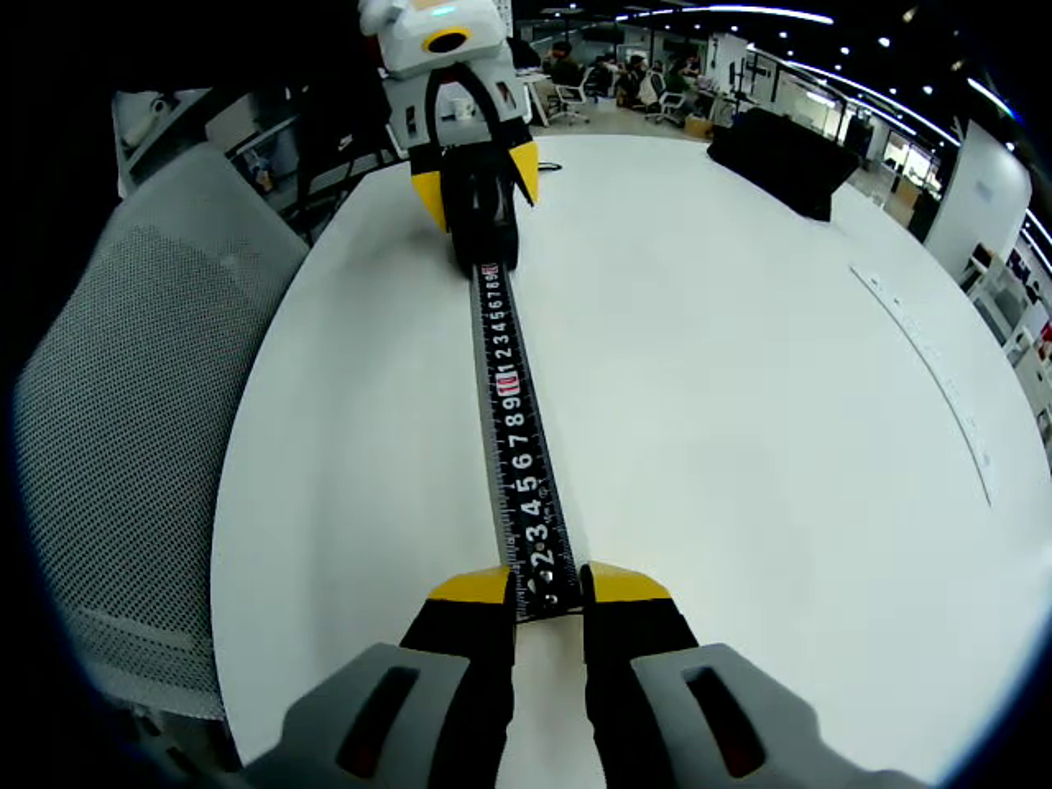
<question>Is the tape measure more than 0.059 metres in width? (yes/no)</question>
<answer>no</answer>
